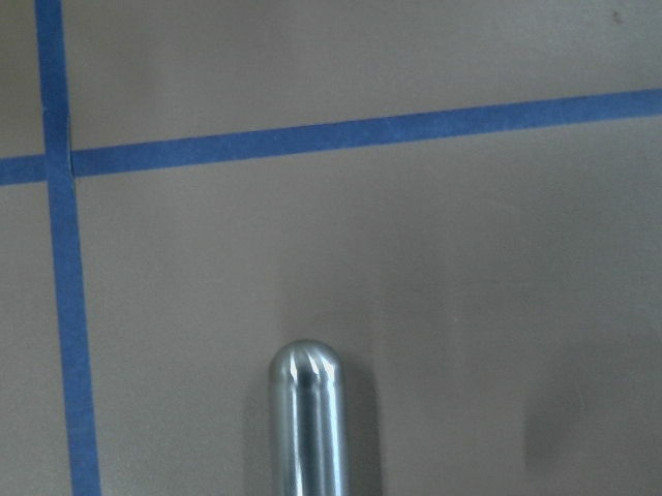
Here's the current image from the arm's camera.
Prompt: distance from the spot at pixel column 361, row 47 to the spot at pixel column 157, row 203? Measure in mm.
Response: Measured in 3D, the distance from the spot at pixel column 361, row 47 to the spot at pixel column 157, row 203 is 93 mm.

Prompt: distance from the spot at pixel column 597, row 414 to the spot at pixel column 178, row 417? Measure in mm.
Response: Measured in 3D, the distance from the spot at pixel column 597, row 414 to the spot at pixel column 178, row 417 is 147 mm.

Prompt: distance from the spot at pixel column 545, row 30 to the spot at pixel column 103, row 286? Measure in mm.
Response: Measured in 3D, the distance from the spot at pixel column 545, row 30 to the spot at pixel column 103, row 286 is 185 mm.

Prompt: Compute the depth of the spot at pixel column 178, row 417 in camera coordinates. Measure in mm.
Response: The range from the camera to the spot at pixel column 178, row 417 is 169 mm.

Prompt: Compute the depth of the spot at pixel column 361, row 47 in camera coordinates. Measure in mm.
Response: The z-distance from the camera to the spot at pixel column 361, row 47 is 176 mm.

